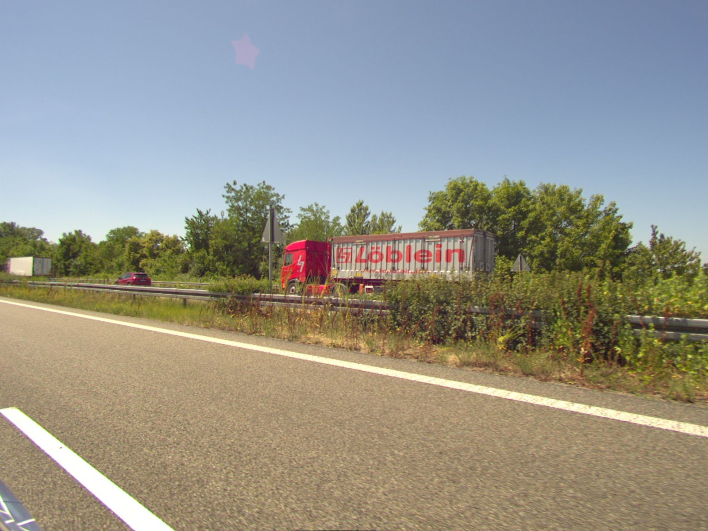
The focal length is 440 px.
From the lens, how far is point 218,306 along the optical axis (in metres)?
13.0

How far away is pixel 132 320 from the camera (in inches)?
506

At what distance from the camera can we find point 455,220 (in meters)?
33.3

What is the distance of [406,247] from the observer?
2322 centimetres

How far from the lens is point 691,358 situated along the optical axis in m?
5.89

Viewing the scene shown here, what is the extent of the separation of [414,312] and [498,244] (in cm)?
1265

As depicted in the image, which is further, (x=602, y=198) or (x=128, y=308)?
(x=602, y=198)

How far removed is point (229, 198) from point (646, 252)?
4215 cm

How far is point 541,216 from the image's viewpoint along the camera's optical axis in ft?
100

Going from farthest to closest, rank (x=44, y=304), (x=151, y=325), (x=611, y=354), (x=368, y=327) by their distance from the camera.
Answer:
1. (x=44, y=304)
2. (x=151, y=325)
3. (x=368, y=327)
4. (x=611, y=354)

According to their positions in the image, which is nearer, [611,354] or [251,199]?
[611,354]

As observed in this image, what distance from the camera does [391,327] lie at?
349 inches

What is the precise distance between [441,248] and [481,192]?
13.1m

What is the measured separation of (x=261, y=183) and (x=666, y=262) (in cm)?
4176

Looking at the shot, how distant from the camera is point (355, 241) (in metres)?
25.3

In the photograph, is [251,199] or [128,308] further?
[251,199]

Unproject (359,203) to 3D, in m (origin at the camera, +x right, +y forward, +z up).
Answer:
(0.69, 54.90, 7.50)

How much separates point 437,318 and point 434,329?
223mm

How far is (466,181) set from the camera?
35310 millimetres

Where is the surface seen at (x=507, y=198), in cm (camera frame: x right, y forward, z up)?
(1106, 3227, 473)

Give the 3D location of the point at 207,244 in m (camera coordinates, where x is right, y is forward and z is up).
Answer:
(-20.00, 59.49, 2.76)

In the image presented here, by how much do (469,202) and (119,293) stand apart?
81.0 ft

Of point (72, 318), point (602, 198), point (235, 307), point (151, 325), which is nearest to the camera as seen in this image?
point (151, 325)
